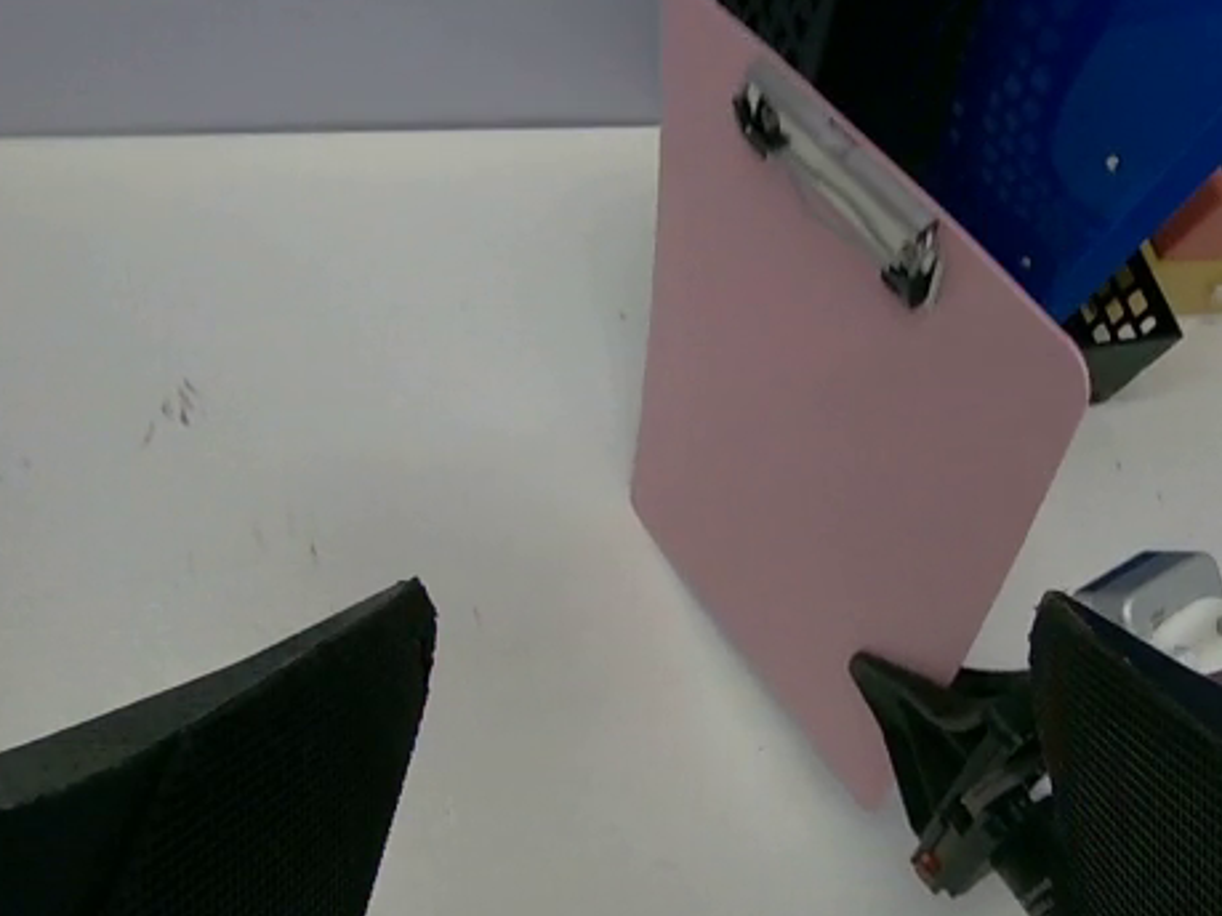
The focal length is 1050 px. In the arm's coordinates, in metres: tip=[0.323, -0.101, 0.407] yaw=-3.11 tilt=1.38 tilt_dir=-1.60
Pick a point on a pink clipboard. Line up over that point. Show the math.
Pink clipboard: at (850, 459)
Going straight down, the gripper lands at: (497, 897)
Offset right in the image ≈ 0.093 m
Offset up in the image ≈ 0.136 m
Image right, in the arm's axes = (cos(yaw), sin(yaw)) = (cos(-3.11), sin(-3.11)) = (-1.000, -0.032)
Image up, in the arm's axes = (-sin(yaw), cos(yaw)) = (0.032, -1.000)
Move = offset right × image right + offset up × image up = 0.093 × (-1.000, -0.032) + 0.136 × (0.032, -1.000) = (-0.089, -0.139) m
Target = tip + move = (0.323, -0.101) + (-0.089, -0.139) = (0.234, -0.240) m
Length of the move = √((-0.089)² + (-0.139)²) = 0.165 m
Already lined up (within 0.02 m)? 0.165 ≥ 0.02, so no
